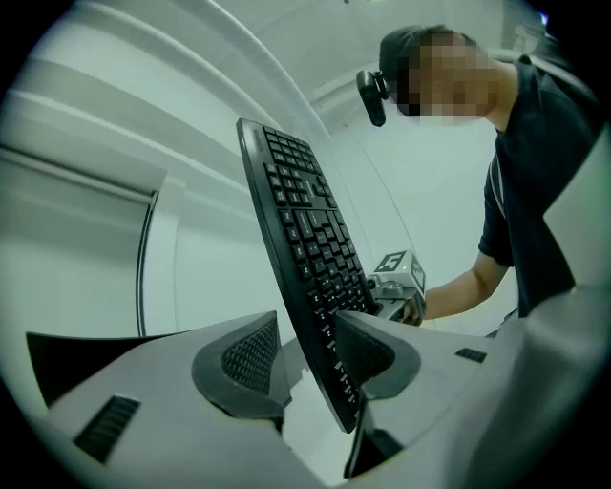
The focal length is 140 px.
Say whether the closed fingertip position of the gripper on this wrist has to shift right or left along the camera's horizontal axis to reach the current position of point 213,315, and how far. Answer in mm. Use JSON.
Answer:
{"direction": "left", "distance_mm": 371}

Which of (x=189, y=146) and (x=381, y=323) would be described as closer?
(x=381, y=323)

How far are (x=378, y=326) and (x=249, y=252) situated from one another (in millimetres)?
776

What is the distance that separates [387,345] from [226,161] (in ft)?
3.25

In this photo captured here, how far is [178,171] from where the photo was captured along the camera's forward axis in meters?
0.50

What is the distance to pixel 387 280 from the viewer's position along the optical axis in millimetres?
204

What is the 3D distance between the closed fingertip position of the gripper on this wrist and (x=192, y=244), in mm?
618

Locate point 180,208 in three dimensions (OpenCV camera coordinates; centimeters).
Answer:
(-53.0, -15.2, 49.3)

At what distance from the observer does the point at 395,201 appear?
1.03 m

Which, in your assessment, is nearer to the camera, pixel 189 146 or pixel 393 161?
pixel 189 146

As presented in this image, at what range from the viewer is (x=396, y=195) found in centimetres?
102.8

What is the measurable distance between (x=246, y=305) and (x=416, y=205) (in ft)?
4.31

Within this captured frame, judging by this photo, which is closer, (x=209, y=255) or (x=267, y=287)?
(x=209, y=255)

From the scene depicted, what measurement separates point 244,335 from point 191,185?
77.8cm

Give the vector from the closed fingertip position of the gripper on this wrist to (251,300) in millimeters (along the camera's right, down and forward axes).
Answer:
(-275, 222, 550)

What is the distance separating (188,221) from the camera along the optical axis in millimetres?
514

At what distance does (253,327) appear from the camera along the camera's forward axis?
84 mm

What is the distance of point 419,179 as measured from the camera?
93.7 centimetres

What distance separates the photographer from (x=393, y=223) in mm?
1019

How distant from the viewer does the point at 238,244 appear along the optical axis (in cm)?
71.8

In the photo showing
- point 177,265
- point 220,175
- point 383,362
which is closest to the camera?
point 383,362

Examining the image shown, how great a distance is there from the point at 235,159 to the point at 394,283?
96.3cm

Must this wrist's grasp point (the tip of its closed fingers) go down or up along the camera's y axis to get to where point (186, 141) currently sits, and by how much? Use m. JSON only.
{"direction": "up", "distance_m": 0.563}

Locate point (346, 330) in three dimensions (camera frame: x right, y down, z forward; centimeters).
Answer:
(3.0, 6.4, 9.6)

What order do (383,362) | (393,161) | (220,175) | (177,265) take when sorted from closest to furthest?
(383,362) < (177,265) < (220,175) < (393,161)

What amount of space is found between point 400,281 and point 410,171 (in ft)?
4.16

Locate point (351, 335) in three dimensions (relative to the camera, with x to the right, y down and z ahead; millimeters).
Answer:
(32, 65, 90)
